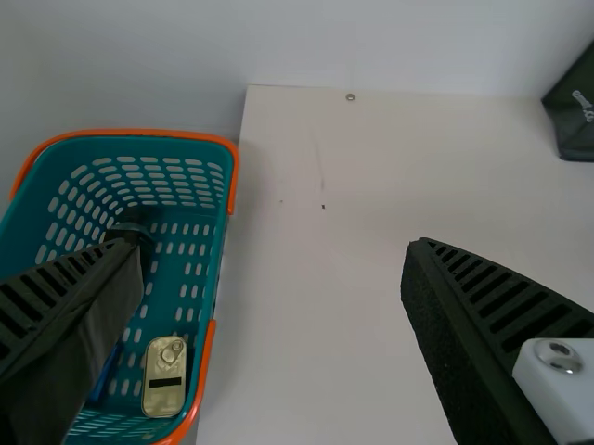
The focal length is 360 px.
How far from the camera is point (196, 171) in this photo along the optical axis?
55.0 cm

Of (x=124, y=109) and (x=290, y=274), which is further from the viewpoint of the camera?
(x=124, y=109)

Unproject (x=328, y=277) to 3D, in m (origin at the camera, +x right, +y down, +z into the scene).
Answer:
(0.039, 0.076, 0.455)

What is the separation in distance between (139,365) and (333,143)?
44.1 cm

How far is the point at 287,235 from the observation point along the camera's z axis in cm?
48.1

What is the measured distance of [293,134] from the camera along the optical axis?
0.556 metres

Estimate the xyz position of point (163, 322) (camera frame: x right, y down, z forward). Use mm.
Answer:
(-208, 164, 562)

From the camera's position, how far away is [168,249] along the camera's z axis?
61.7 centimetres

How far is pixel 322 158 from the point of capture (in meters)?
0.537

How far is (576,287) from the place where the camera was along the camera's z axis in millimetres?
451

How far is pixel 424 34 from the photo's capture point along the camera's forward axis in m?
0.506

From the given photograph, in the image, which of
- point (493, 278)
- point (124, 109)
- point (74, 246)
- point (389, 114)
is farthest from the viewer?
point (124, 109)

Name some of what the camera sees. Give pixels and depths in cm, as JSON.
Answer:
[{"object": "gold tin", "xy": [165, 379], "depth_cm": 48.1}, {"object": "basket", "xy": [206, 307], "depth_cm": 37.3}]

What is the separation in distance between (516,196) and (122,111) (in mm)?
679

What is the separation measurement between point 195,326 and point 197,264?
0.102 meters

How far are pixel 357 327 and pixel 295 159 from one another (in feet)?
0.827

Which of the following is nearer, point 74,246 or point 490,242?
point 490,242

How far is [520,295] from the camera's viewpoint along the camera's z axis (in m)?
0.083
